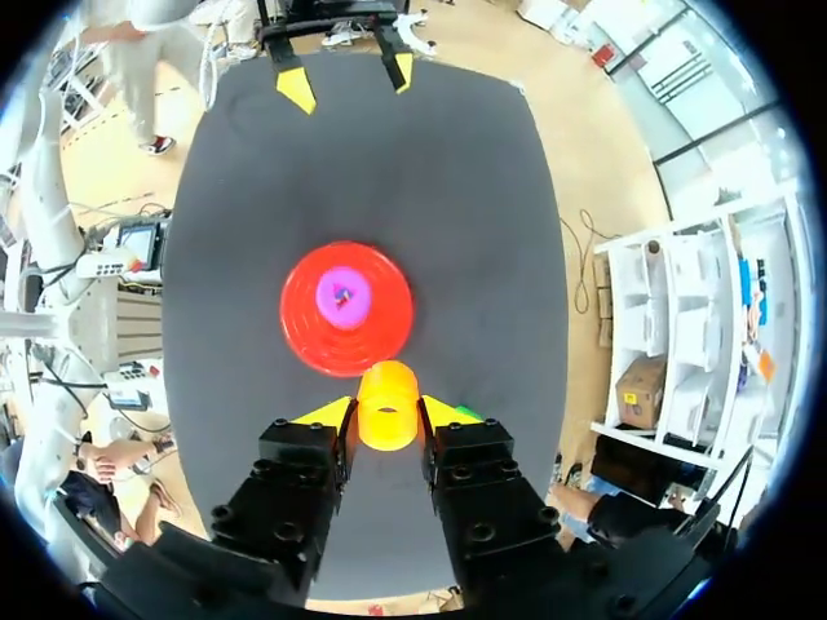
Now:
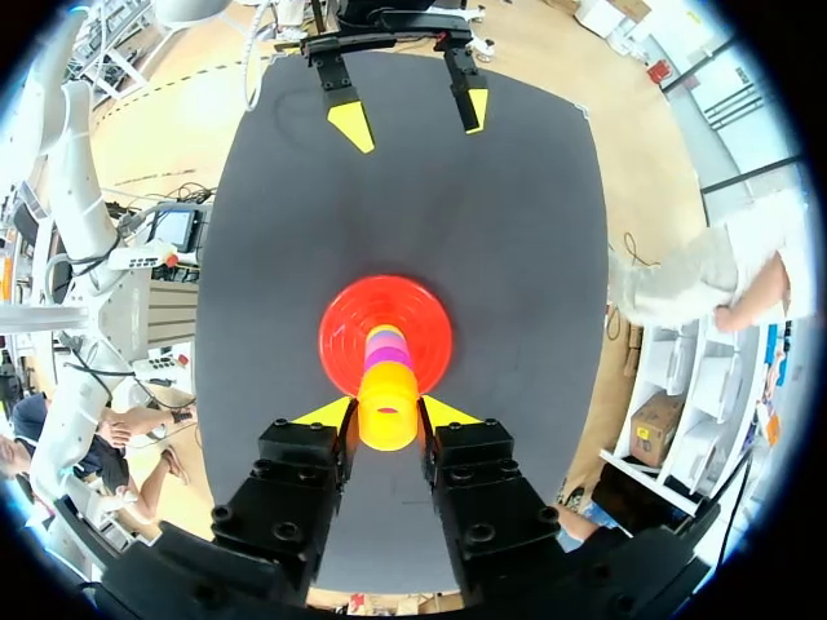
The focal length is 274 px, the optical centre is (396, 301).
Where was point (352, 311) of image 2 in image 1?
[312, 281]
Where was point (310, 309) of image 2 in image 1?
[272, 287]
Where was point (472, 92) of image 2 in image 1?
[398, 56]
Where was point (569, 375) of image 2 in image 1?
[541, 329]
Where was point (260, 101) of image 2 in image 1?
[216, 101]
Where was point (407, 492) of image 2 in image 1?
[396, 474]
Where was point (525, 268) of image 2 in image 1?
[478, 227]
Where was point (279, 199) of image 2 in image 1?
[237, 188]
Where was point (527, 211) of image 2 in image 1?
[473, 176]
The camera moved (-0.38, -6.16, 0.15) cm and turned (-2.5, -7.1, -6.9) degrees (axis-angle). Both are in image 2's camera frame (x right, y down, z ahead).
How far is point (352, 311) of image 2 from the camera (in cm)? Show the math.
Same point in image 1: (312, 281)
Lens distortion: small
Corrected for the turn = (312, 281) rotated by (2.5, 7.1, 6.9) degrees = (351, 262)
Shift in y = 262 - 311 = -49 px
Pixels from centre = 262 - 301 = -39 px
Depth = (focal length * move down - pixels from centre * move ahead) / shift = (274 * (-6.16) - (-39) * 0.15) / (-49) = (-1687.84 - (-5.85)) / (-49) = -1681.99 / (-49) = 34.3 cm
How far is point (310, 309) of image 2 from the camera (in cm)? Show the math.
Same point in image 1: (272, 287)
Lens distortion: too large to triangulate
Depth by eye: about 35.4 cm
